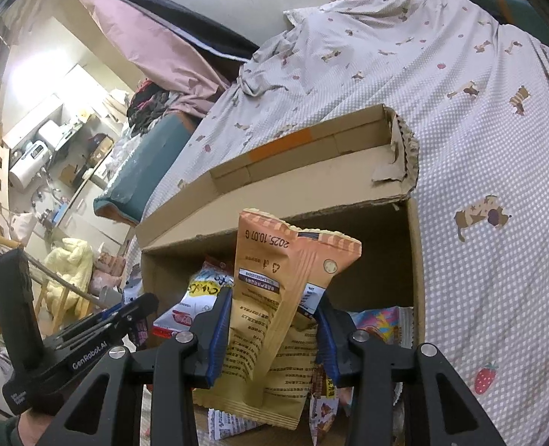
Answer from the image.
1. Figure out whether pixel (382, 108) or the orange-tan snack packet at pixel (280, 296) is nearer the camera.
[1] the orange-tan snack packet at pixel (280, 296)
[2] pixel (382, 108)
1
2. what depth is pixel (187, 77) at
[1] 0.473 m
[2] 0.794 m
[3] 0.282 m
2
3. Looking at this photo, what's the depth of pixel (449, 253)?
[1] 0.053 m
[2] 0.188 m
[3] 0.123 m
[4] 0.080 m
2
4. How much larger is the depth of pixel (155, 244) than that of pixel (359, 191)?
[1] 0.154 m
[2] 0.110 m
2
